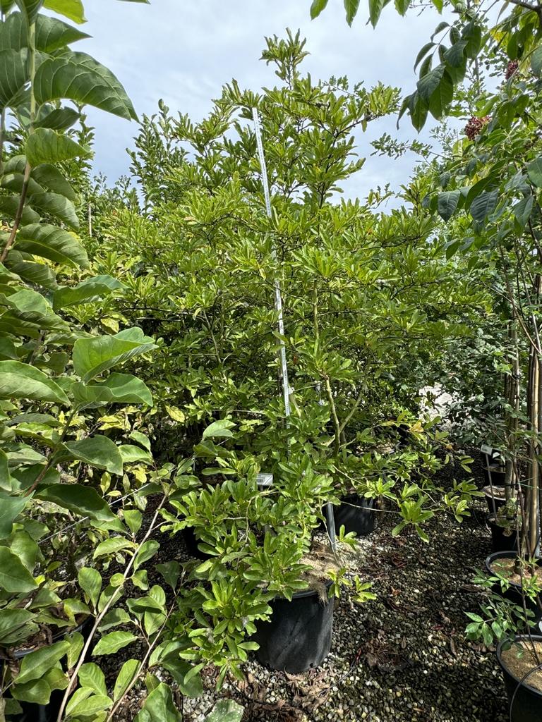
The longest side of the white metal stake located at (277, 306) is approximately 165 centimeters.
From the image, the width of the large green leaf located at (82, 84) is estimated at 8 centimeters.
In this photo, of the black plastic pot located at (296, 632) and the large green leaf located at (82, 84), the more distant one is the black plastic pot.
